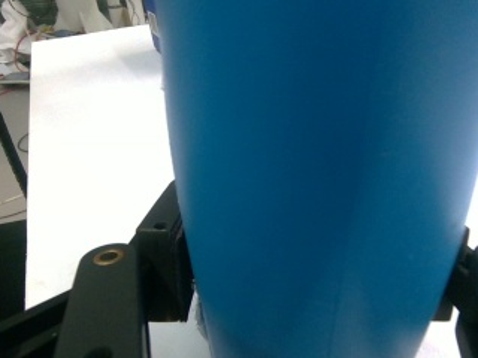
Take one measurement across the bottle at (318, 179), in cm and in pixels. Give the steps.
Actual size ≈ 5.4 cm
Endpoints: (177, 179), (475, 179)
Size in pixels = 475 - 177 = 298 px
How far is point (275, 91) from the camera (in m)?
0.044
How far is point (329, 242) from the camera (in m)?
0.054
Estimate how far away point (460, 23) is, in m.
0.039
